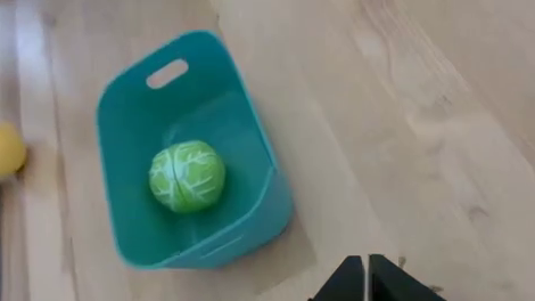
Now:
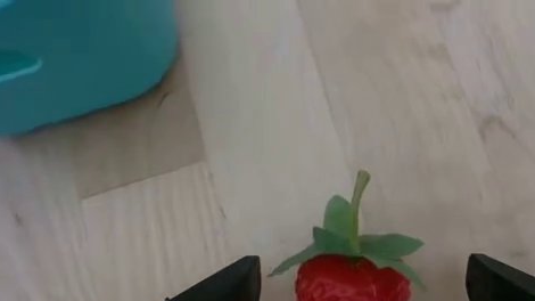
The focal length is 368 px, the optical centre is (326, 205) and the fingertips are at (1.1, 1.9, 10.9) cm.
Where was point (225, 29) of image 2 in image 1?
[315, 188]
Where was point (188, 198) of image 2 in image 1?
[310, 285]
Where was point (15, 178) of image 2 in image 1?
[220, 289]
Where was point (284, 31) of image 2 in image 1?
[346, 183]
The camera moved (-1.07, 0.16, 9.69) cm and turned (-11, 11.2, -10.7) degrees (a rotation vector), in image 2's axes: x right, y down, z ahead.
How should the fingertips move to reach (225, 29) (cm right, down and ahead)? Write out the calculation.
Match in image 1: (315, 188)
Lens distortion: small
Corrected for the turn = (315, 188) rotated by (11, -11.2, 10.7) degrees = (251, 106)
Parallax in y = 106 − 29 = 77 px
Pixels from centre = 106 − 205 = -99 px
Depth = (focal length × move down − pixels from centre × move ahead) ÷ parallax = (368 × 0.16 − (-99) × 9.69) ÷ 77 = (58.88 − (-959.31)) ÷ 77 = 1018.19 ÷ 77 = 13.2 cm
Right of the camera = (x − centre x) × depth ÷ focal length = (225 − 326) × 13.2 ÷ 368 = -3.6 cm
Down from the camera = (y − centre y) × depth ÷ focal length = (29 − 205) × 13.2 ÷ 368 = -6.3 cm
From the fingertips = (right, down, depth) − fingertips = (-3.6, -6.3, 13.2) − (1.1, 1.9, 10.9) = (-4.7, -8.2, 2.3) cm
Between the fingers? no
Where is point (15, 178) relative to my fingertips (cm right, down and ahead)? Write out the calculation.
Match in image 1: (220, 289)
Lens distortion: small
Corrected for the turn = (220, 289) rotated by (11, -11.2, 10.7) degrees = (131, 192)
Parallax in x = 131 − 15 = 116 px
Pixels from centre = 131 − 326 = -195 px
Depth = (focal length × move right − pixels from centre × move ahead) ÷ parallax = (368 × (-1.07) − (-195) × 9.69) ÷ 116 = (-393.76 − (-1889.55)) ÷ 116 = 1495.79 ÷ 116 = 12.9 cm
Right of the camera ≈ -11.1 cm
Down from the camera ≈ -1.0 cm
From the fingertips = (right, down, depth) − fingertips = (-11.1, -1.0, 12.9) − (1.1, 1.9, 10.9) = (-12.2, -2.9, 2.0) cm
Between the fingers? no
